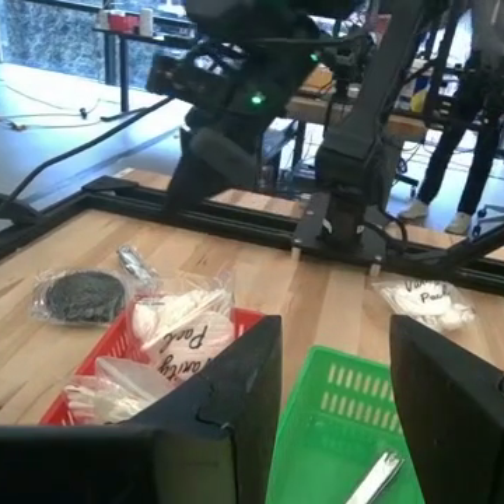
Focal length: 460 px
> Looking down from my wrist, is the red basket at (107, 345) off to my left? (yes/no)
yes
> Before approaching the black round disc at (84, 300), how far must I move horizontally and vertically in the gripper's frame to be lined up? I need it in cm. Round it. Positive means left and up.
22, -14
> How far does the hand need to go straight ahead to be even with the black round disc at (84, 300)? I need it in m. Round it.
0.30
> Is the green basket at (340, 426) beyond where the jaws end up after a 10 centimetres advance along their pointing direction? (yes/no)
yes
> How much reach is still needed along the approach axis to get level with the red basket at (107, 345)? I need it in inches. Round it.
7
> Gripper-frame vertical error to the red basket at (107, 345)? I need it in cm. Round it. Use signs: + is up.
-11
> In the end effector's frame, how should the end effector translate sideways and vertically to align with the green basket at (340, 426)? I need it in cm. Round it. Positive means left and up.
-2, -19
